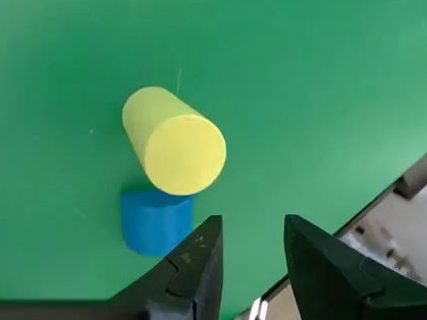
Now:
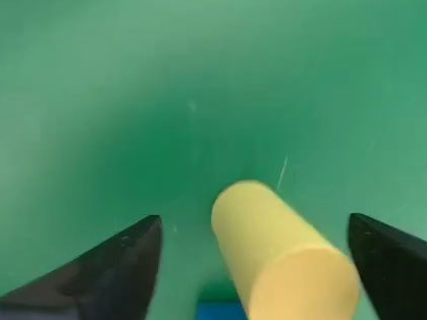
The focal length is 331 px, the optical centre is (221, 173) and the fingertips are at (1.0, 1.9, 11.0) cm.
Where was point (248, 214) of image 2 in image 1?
[144, 106]
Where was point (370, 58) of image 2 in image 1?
out of view
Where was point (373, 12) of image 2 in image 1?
out of view
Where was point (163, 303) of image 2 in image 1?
[93, 199]
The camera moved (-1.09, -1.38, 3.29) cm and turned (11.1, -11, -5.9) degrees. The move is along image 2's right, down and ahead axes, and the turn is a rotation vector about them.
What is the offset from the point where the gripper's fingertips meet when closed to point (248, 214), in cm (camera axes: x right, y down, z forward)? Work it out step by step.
Match in image 1: (144, 106)
Lens distortion: small
Corrected for the turn = (144, 106) rotated by (-11.1, 11, 5.9) degrees = (214, 168)
Disparity in y = 168 - 214 = -46 px
Pixels from centre = 168 - 173 = -5 px
Depth = (focal length * move down - pixels from centre * move ahead) / disparity = (331 * (-1.38) - (-5) * 3.29) / (-46) = (-456.78 - (-16.45)) / (-46) = -440.33 / (-46) = 9.6 cm
Right of the camera = (x - centre x) * depth / focal length = (248 - 221) * 9.6 / 331 = 0.8 cm
Down from the camera = (y - centre y) * depth / focal length = (214 - 173) * 9.6 / 331 = 1.2 cm
From the fingertips = (right, down, depth) - fingertips = (0.8, 1.2, 9.6) - (1.0, 1.9, 11.0) = (-0.2, -0.7, -1.4) cm
Is that point where the fingertips would close? maybe
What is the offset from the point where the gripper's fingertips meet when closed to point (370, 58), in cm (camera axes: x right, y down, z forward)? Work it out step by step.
Match in image 1: out of view, so can't triangulate
Depth by eye ≈ 13.1 cm
Right of the camera = (x - centre x) * depth / focal length = (370 - 221) * 13.1 / 331 = 5.9 cm
Down from the camera = (y - centre y) * depth / focal length = (58 - 173) * 13.1 / 331 = -4.6 cm
From the fingertips = (right, down, depth) - fingertips = (5.9, -4.6, 13.1) - (1.0, 1.9, 11.0) = (4.9, -6.5, 2.1) cm
Is that point where the fingertips would close? no
